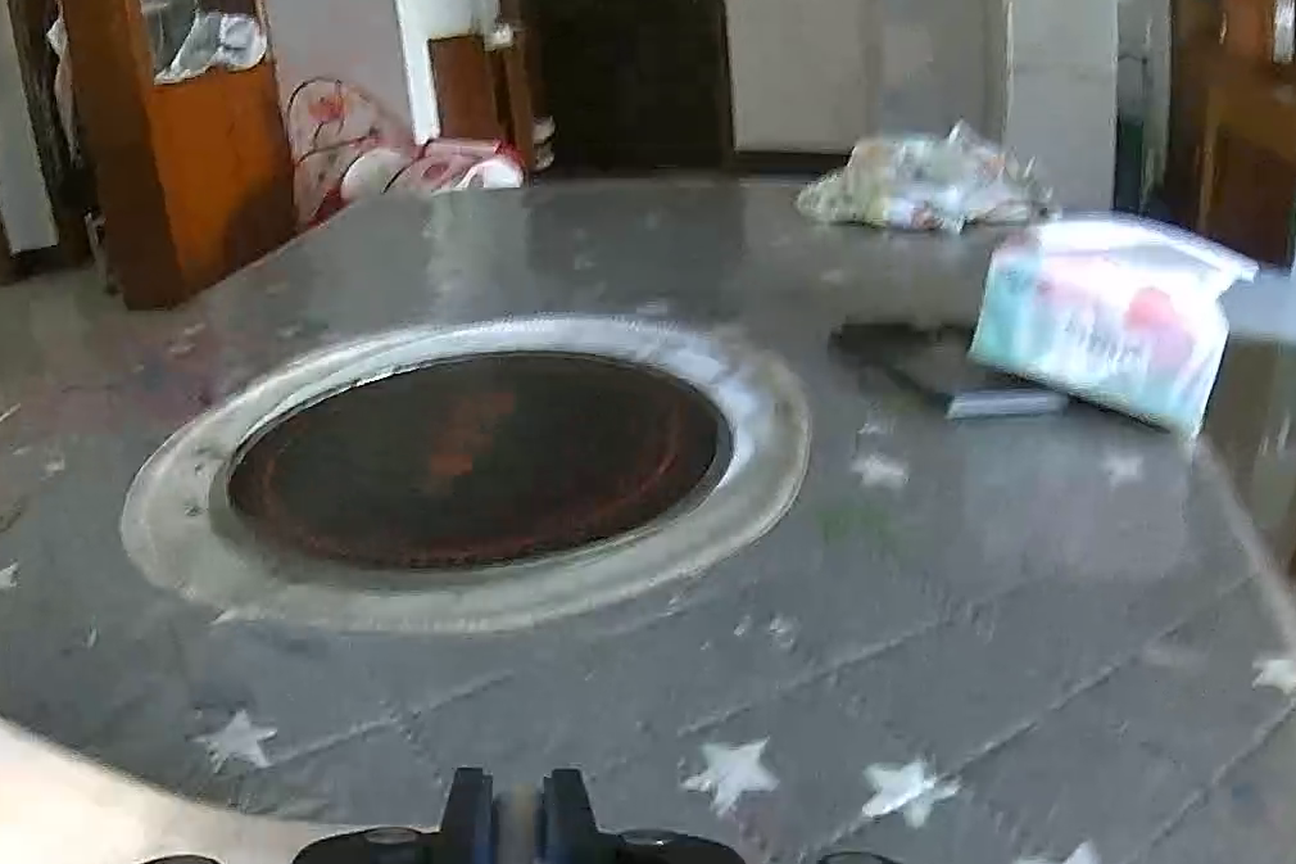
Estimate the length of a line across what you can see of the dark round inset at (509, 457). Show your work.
Actual span ≈ 21.8 cm
Edges: (230, 499), (725, 425)
Span in the image = sqrt((725 - 230)^2 + (499 - 425)^2) = 501 px
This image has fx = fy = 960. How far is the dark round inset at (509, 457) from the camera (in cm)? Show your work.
Depth = focal length * actual span / span in the image = 960 * 21.8 / 501 = 41.8 cm
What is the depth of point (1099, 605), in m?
0.267
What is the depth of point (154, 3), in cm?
296.1
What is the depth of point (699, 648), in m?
0.277
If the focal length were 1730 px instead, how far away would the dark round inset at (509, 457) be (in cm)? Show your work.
Depth = focal length * actual span / span in the image = 1730 * 21.8 / 501 = 75.3 cm
